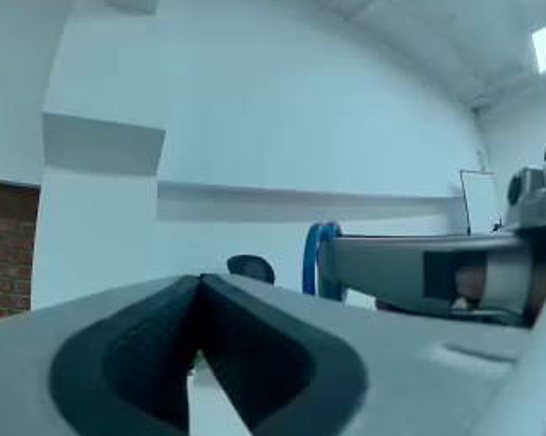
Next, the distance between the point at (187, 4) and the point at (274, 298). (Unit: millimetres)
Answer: 1477 mm
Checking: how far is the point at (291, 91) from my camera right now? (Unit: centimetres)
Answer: 132.4 cm
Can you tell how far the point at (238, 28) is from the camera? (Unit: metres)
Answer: 1.154 m
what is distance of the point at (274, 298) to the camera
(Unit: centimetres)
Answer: 9.8 cm
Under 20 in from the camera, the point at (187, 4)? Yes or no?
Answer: no
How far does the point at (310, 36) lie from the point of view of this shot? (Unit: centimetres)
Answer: 149.6 cm
